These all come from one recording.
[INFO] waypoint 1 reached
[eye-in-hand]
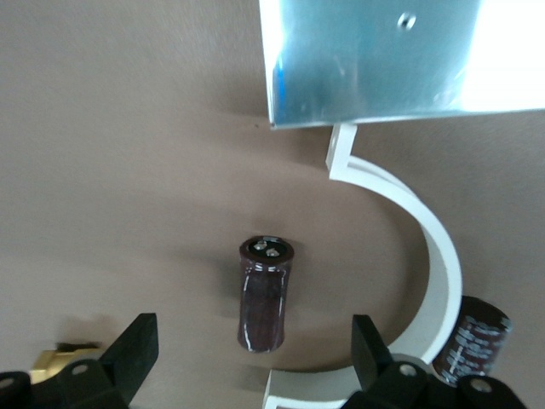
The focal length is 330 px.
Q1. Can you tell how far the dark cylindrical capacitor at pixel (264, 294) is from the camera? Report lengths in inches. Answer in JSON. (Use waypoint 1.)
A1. {"estimate_in": 6.9}

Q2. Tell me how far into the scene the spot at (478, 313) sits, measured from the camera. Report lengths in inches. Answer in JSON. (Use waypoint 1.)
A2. {"estimate_in": 7.4}

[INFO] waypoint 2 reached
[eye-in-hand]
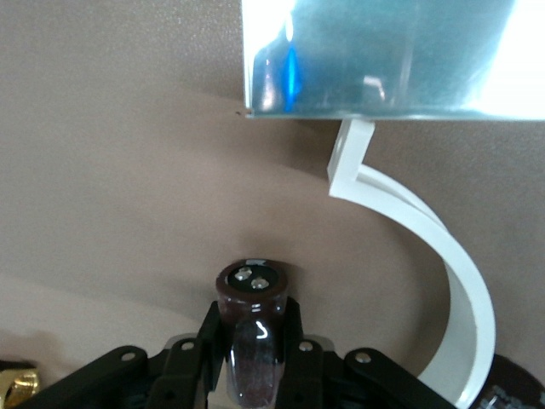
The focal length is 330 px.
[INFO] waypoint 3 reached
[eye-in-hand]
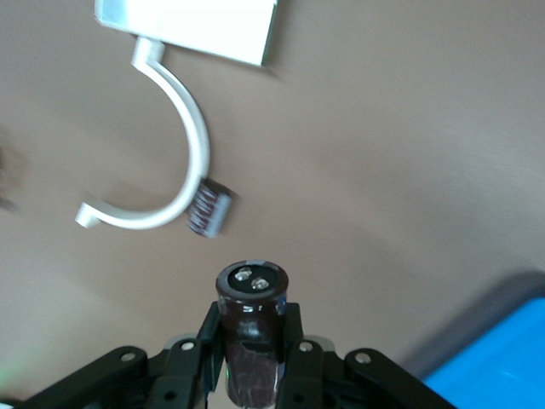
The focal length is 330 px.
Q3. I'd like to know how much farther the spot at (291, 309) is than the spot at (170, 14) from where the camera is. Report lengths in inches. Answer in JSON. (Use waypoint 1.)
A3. {"estimate_in": 2.4}

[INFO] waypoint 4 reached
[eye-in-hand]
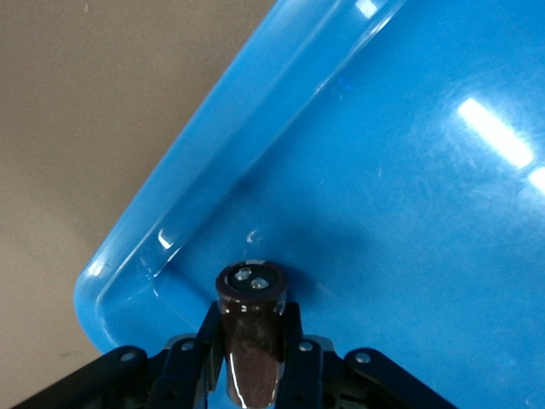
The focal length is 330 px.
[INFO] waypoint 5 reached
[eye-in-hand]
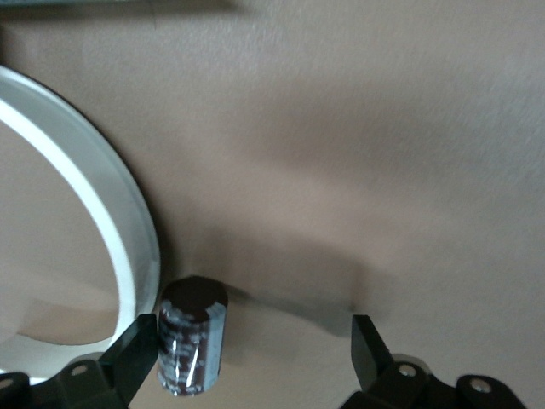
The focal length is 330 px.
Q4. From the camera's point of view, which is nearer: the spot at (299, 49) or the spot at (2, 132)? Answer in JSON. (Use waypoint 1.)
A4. {"estimate": "spot at (299, 49)"}

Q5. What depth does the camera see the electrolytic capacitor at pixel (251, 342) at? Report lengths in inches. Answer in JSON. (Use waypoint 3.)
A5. {"estimate_in": 5.1}

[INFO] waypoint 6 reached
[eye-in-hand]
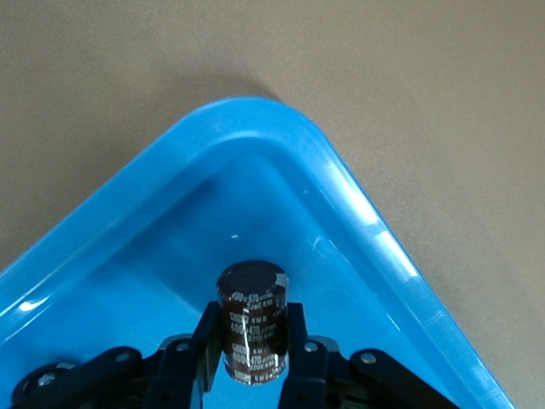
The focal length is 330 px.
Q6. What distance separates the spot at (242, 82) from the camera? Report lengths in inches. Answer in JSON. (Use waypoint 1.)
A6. {"estimate_in": 6.4}

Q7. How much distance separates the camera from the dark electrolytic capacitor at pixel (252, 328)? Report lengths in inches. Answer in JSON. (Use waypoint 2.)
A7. {"estimate_in": 5.1}

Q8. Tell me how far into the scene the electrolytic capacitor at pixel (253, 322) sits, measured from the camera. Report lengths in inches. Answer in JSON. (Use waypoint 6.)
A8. {"estimate_in": 5.2}

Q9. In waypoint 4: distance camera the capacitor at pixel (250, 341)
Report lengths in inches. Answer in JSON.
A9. {"estimate_in": 5.1}

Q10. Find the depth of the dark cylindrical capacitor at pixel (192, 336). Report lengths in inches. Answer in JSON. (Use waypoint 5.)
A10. {"estimate_in": 5.4}

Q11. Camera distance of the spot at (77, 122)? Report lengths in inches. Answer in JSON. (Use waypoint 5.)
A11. {"estimate_in": 5.2}

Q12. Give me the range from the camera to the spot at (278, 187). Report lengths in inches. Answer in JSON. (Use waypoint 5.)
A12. {"estimate_in": 5.3}

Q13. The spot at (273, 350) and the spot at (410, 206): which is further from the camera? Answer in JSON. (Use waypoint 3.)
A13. {"estimate": "spot at (410, 206)"}

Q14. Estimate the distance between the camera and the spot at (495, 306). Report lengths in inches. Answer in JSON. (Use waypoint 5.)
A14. {"estimate_in": 5.4}

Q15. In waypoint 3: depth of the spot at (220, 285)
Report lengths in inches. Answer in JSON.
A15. {"estimate_in": 5.2}

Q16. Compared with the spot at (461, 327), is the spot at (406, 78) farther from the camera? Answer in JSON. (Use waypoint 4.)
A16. {"estimate": false}

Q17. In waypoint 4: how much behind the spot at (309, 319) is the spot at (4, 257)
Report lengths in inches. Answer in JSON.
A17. {"estimate_in": 1.5}

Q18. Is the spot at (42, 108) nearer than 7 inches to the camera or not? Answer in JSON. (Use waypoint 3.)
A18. {"estimate": false}

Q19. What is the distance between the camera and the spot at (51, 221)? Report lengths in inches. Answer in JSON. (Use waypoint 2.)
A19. {"estimate_in": 6.0}

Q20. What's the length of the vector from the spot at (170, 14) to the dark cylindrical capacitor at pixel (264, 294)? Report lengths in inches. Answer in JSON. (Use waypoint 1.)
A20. {"estimate_in": 5.7}

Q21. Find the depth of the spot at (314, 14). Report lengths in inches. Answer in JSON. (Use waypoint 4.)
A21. {"estimate_in": 3.3}

